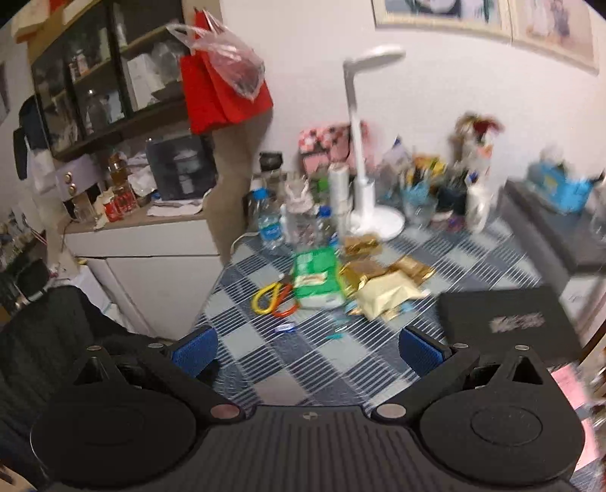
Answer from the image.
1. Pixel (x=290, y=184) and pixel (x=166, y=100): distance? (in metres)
0.592 m or so.
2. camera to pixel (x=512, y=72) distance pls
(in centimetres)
Roughly 68.9 cm from the viewpoint.
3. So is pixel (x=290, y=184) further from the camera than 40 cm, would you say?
Yep
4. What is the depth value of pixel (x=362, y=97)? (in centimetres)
Roughly 90.9 cm from the viewpoint.
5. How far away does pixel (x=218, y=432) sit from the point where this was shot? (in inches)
Depth: 2.0 in.
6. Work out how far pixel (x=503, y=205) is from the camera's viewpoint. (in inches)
Pixel (x=503, y=205) sits about 39.2 in away.
